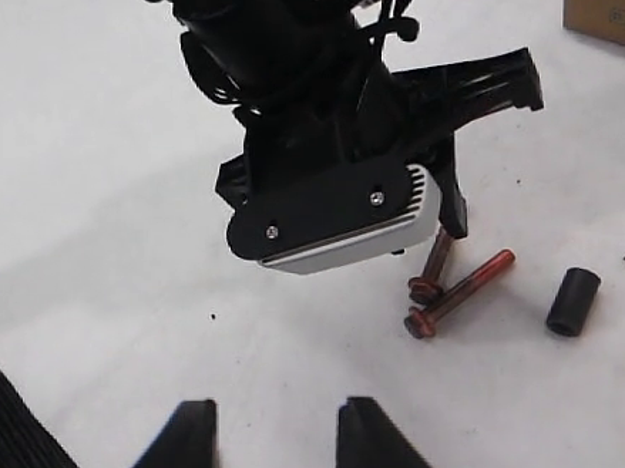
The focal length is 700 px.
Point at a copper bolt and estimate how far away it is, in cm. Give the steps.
Pixel: (419, 322)
Edges: (410, 333), (502, 250)
Apparent size = √((502 - 410)² + (333 - 250)²) = 124 px
True size ≈ 7.1 cm
Distance = focal length · true size / apparent size = 700 · 7.1 / 124 = 40.1 cm
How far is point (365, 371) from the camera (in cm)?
39.1
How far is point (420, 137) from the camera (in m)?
0.274
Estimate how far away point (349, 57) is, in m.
0.261
